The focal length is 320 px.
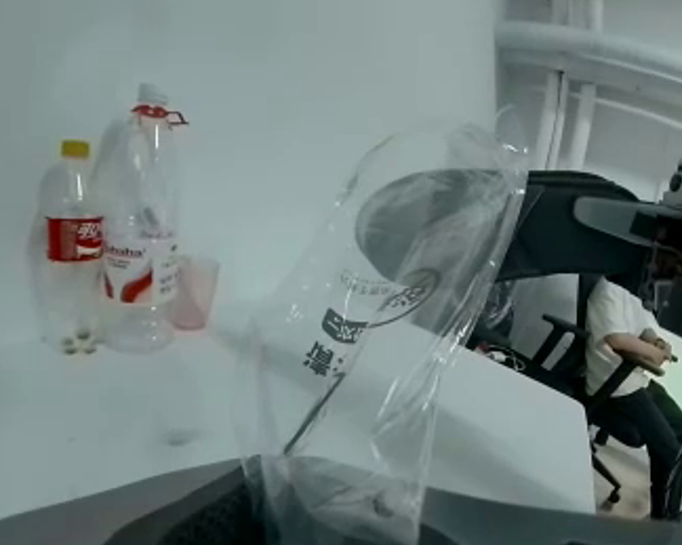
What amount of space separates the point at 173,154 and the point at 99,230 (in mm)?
141

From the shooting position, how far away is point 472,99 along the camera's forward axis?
1363 millimetres

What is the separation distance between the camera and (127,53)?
268 millimetres

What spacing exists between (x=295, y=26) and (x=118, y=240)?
1.445 feet

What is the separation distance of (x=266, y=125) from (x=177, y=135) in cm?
15.9

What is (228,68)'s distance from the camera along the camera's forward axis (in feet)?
1.261

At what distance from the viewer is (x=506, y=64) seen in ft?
5.856

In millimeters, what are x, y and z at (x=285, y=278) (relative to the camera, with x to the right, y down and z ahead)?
(-115, 12, 651)

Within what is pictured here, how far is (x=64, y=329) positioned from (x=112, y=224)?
0.474 feet

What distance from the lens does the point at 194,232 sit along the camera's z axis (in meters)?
0.428

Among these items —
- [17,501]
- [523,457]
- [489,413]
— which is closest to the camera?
[17,501]

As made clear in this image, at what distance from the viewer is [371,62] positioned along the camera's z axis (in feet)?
2.143

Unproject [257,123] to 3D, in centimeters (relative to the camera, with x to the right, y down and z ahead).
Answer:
(-12.1, -23.5, 46.0)

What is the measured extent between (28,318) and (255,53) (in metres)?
0.476

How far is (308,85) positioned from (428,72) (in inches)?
22.41

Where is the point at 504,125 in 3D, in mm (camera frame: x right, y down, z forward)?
(1120, -989, 2031)

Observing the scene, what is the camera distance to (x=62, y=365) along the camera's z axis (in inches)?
10.18

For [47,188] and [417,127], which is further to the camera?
[417,127]

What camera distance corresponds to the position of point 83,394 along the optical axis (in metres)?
0.234

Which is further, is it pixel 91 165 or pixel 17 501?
pixel 91 165

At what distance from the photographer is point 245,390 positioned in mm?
322

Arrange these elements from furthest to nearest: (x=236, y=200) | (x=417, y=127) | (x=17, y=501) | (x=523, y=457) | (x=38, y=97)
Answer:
(x=417, y=127), (x=236, y=200), (x=523, y=457), (x=38, y=97), (x=17, y=501)

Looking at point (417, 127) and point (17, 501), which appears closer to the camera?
point (17, 501)
